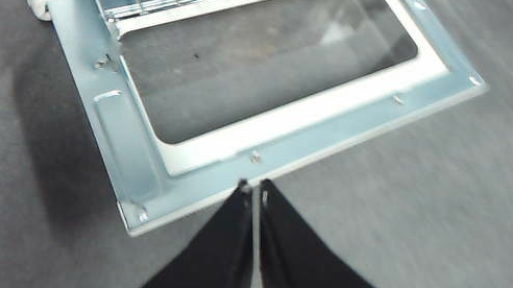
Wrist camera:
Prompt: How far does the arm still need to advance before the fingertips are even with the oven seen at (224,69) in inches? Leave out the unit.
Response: 9.3

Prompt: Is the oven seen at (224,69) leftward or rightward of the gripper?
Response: left

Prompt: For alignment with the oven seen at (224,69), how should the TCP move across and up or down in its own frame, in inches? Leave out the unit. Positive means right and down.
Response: -1.0, 2.0

